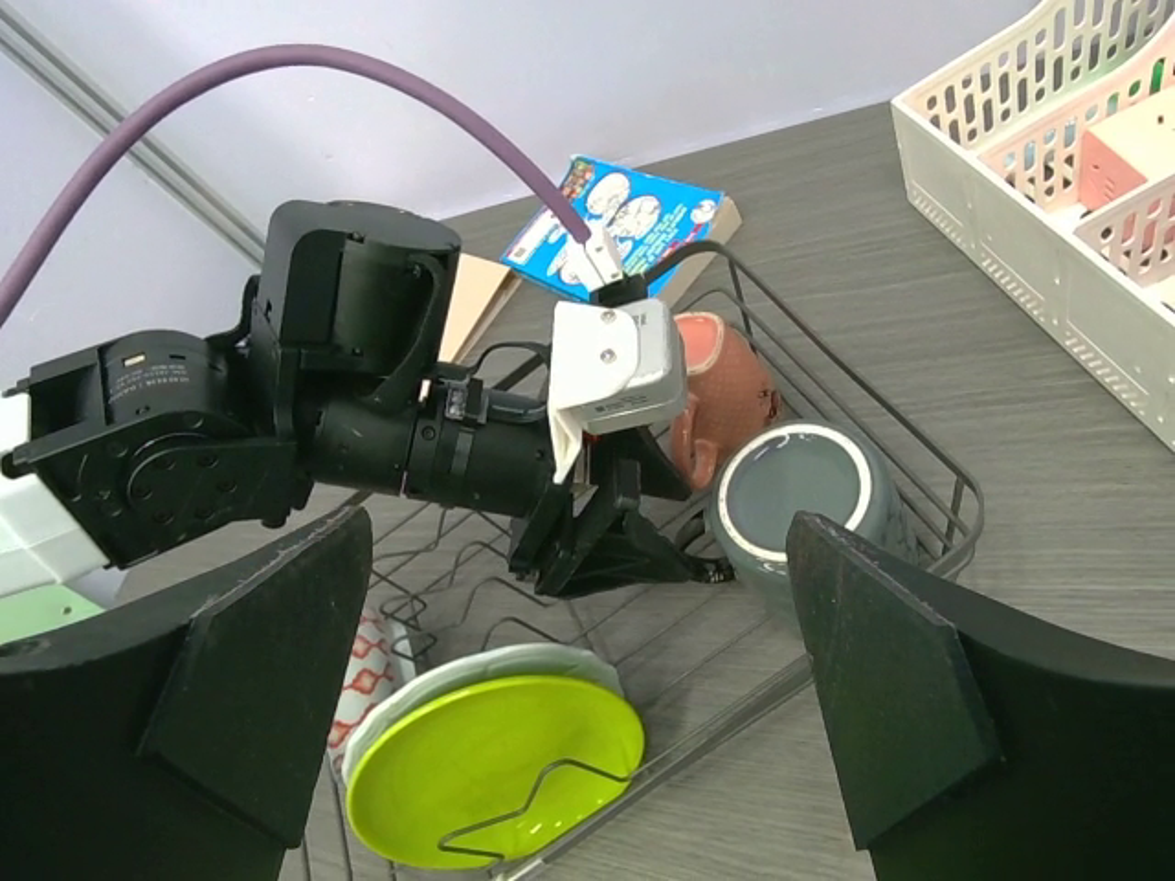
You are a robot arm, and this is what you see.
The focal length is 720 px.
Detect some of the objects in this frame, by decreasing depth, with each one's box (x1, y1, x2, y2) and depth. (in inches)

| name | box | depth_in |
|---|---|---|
| white plastic basket | [892, 0, 1175, 448] | 19.6 |
| black wire dish rack | [283, 242, 984, 881] | 16.7 |
| red white patterned cup | [327, 606, 413, 778] | 16.7 |
| pink box | [1078, 90, 1175, 209] | 15.4 |
| green plate | [347, 675, 644, 870] | 13.7 |
| white plate | [341, 642, 622, 782] | 13.4 |
| gray round container | [707, 420, 918, 619] | 13.1 |

